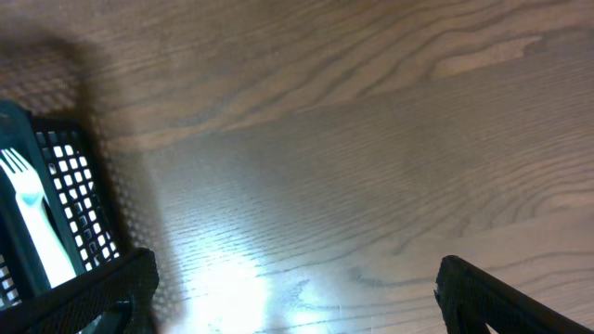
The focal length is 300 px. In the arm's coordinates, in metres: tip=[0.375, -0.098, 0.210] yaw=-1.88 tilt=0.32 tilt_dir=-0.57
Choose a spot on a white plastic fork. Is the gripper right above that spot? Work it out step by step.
White plastic fork: pixel (21, 173)
Going straight down, the gripper lands at: (276, 174)
Gap right in the image ≈ -0.239 m
Gap up in the image ≈ 0.005 m
Image right, in the arm's axes = (cos(yaw), sin(yaw)) = (cos(-1.88), sin(-1.88)) = (-0.304, -0.953)
Image up, in the arm's axes = (-sin(yaw), cos(yaw)) = (0.953, -0.304)
Move = gap right · image right + gap up · image up = -0.239 · (-0.304, -0.953) + 0.005 · (0.953, -0.304) = (0.077, 0.226) m
New position = tip + move = (0.375, -0.098) + (0.077, 0.226) = (0.452, 0.128) m
Distance to move = √(0.077² + 0.226²) = 0.239 m
Lined up (within 0.02 m)? 0.239 ≥ 0.02, so no
